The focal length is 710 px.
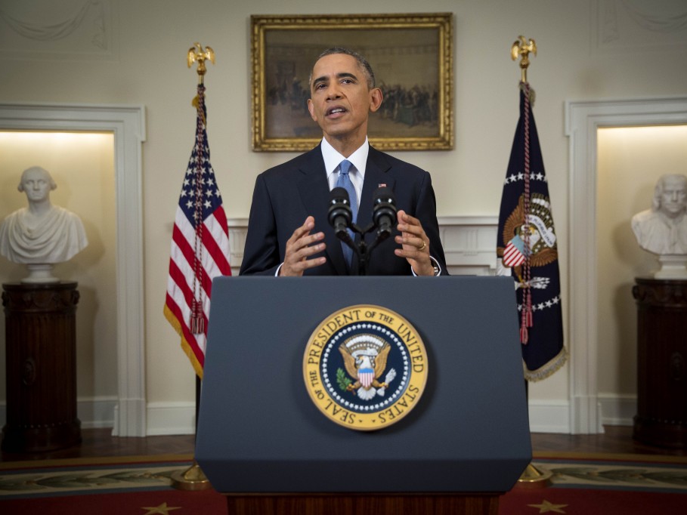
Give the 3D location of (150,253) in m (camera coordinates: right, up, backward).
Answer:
(-1.46, 0.03, -5.38)

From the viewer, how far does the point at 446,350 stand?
1350 millimetres

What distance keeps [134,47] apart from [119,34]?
0.49 ft

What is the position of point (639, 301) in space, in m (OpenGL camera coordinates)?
(2.15, -0.32, -5.11)

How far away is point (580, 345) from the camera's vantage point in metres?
5.31

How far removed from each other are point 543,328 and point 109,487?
110 inches

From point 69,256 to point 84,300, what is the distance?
732mm

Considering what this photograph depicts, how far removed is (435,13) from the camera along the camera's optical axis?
5.22 meters

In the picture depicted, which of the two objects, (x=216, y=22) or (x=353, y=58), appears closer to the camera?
(x=353, y=58)

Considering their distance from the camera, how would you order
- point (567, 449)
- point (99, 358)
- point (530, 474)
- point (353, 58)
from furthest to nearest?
point (99, 358) > point (567, 449) > point (530, 474) > point (353, 58)

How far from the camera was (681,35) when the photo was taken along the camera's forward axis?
17.0 feet

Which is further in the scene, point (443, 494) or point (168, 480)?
point (168, 480)

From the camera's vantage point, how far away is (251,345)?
136 centimetres

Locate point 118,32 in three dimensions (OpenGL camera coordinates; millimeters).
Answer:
(-1681, 1684, -5314)

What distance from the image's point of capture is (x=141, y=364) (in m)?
5.35

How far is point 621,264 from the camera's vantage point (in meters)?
5.69

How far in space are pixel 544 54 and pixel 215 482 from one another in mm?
4709

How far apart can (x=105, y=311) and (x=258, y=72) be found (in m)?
2.27

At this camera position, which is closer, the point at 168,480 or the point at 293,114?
the point at 168,480

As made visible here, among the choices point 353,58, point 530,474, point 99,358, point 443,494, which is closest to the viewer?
point 443,494

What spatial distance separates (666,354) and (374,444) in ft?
13.9

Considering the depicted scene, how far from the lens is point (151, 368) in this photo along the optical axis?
17.8 ft

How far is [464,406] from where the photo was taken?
1.33 meters
